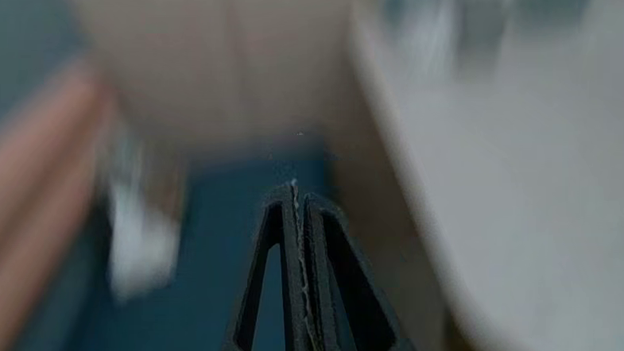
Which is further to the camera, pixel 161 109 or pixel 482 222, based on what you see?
pixel 161 109

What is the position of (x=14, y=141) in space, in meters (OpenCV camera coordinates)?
(-0.527, -0.062, 0.869)

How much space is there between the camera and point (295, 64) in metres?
1.490

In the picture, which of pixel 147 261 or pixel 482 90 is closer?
pixel 482 90

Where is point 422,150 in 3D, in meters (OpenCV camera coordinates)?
(0.133, -0.030, 0.662)

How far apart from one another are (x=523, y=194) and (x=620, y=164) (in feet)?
0.343

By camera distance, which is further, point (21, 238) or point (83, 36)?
point (83, 36)

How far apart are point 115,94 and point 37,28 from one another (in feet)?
1.261

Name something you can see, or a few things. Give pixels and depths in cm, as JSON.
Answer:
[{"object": "pale worktop", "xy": [574, 249], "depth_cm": 45.8}]

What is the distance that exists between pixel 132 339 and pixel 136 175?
400 millimetres

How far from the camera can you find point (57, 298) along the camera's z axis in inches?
37.23

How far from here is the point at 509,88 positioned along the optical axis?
789 mm

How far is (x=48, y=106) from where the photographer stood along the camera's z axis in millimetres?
1019

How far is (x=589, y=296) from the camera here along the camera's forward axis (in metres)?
0.407

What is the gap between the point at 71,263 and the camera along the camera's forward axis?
102.8cm

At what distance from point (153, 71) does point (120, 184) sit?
483mm

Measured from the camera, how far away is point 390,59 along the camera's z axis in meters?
1.005

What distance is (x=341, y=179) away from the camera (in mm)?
1678
